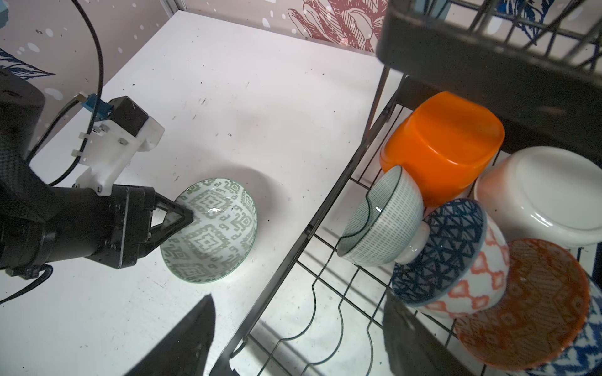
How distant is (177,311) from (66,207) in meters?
0.173

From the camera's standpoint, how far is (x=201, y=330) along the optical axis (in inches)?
3.16

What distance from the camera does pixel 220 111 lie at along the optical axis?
393 mm

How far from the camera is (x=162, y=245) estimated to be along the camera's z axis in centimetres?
24.0

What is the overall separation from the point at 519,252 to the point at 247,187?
331 millimetres

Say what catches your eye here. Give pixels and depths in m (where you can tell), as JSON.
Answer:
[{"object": "table", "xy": [228, 97], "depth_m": 0.405}, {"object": "blue plug", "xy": [92, 101]}, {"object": "green-patterned bowl", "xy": [211, 230], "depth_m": 0.291}, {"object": "white screwed bracket", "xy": [110, 156], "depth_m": 0.192}]

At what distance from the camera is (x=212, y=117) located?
38.9 centimetres

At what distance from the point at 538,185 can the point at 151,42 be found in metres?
0.722

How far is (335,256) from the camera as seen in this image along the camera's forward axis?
0.278 meters

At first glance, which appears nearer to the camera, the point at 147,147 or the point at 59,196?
the point at 59,196

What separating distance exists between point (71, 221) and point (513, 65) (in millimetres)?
272

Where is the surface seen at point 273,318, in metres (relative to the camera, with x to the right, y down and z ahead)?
(-0.032, 0.152, 0.257)

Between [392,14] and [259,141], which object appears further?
[259,141]

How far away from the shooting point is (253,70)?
1.407 feet

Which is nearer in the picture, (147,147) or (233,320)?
(147,147)

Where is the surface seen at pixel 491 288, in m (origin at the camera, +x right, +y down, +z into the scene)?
(0.145, 0.073, 0.160)

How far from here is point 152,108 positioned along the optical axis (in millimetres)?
410

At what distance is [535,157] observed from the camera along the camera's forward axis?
231 millimetres
